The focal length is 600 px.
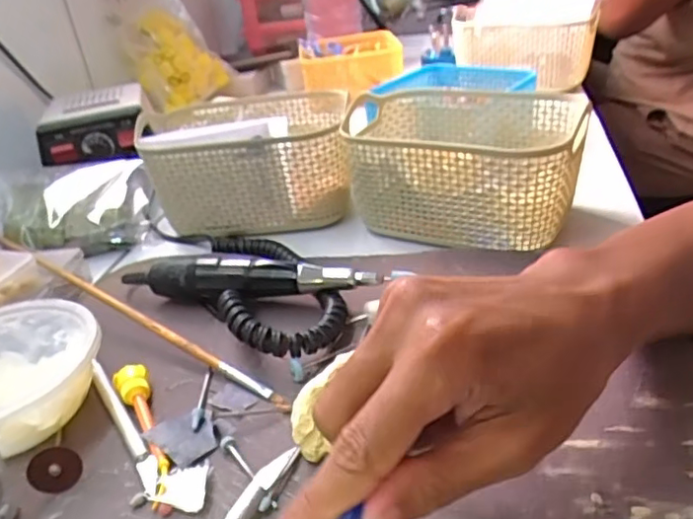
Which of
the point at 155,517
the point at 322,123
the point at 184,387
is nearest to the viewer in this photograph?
the point at 155,517

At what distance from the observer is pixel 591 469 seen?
25.6 cm

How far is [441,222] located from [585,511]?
0.22 meters

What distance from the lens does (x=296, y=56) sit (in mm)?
874

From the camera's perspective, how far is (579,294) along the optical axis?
0.764 ft

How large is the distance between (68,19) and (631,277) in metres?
0.72

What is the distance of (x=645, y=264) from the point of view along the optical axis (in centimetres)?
26.2

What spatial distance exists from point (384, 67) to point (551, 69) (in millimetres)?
208

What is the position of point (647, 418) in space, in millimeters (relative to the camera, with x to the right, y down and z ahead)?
(140, 74, 277)

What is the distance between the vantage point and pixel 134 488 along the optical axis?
10.86 inches

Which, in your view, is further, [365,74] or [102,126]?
[365,74]

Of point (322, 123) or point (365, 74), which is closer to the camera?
point (322, 123)

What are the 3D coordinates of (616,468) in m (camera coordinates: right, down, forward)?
(0.116, 0.089, 0.255)

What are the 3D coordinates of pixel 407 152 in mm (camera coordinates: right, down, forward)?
(41, -72, 398)

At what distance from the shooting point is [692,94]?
109.6cm

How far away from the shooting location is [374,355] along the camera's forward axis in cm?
20.9

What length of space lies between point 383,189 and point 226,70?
0.54 m

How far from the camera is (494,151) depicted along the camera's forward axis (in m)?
0.37

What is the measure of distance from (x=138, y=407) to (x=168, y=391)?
0.02 m

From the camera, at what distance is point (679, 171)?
1.14m

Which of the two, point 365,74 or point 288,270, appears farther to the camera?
point 365,74

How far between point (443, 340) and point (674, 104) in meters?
1.13

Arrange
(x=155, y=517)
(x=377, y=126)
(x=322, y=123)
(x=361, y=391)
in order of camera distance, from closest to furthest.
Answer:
1. (x=361, y=391)
2. (x=155, y=517)
3. (x=377, y=126)
4. (x=322, y=123)
